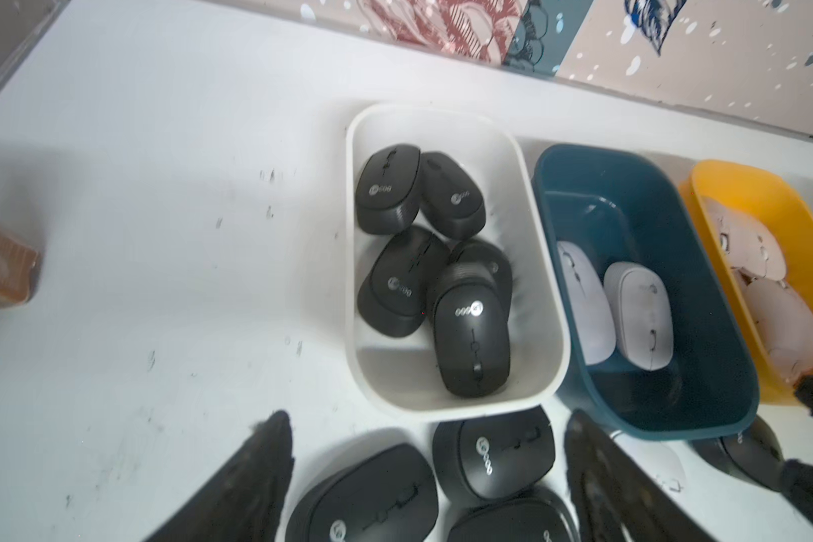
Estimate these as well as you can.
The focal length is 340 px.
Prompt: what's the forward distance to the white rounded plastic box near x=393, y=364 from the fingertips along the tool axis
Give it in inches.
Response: 5.4

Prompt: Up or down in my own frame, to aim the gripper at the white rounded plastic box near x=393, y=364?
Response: down

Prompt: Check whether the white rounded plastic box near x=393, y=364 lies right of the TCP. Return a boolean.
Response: False

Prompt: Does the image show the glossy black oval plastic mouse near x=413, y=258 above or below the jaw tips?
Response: Above

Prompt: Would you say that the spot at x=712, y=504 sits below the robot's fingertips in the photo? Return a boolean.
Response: True

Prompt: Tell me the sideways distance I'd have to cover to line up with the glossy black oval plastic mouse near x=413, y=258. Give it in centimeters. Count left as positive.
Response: 1.0

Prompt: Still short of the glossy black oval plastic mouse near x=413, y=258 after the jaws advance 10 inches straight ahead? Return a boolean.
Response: False

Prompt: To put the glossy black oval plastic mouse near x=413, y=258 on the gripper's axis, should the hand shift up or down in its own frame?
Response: down

